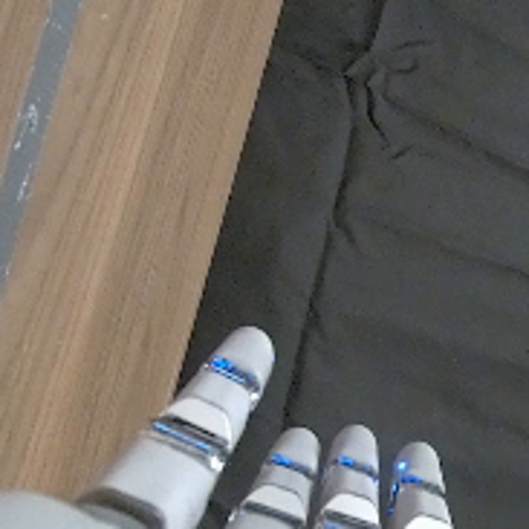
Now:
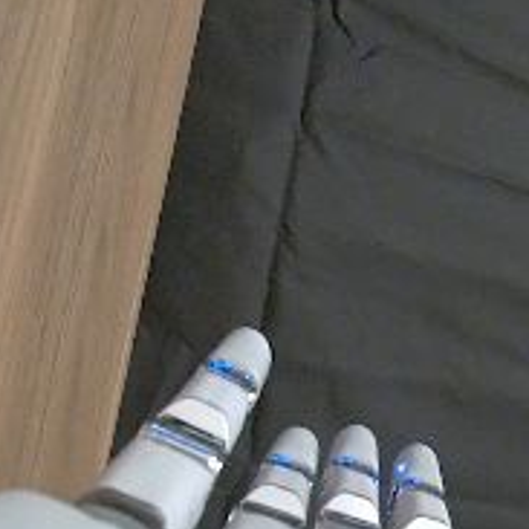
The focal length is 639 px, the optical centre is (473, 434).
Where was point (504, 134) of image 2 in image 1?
[525, 228]
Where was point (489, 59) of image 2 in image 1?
[513, 159]
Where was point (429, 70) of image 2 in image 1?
[456, 169]
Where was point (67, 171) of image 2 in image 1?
[123, 281]
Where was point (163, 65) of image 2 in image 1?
[212, 173]
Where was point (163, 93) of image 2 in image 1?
[210, 197]
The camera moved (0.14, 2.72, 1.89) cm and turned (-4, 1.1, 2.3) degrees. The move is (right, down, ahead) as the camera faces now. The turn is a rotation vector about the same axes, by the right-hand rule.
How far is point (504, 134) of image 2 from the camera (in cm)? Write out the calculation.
In image 1: (525, 228)
Lens distortion: small, but non-square pixels can throw off triangulation
Depth by eye: about 61.3 cm
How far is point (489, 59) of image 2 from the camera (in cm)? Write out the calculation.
In image 1: (513, 159)
Lens distortion: small, but non-square pixels can throw off triangulation
Depth by eye: about 60.3 cm
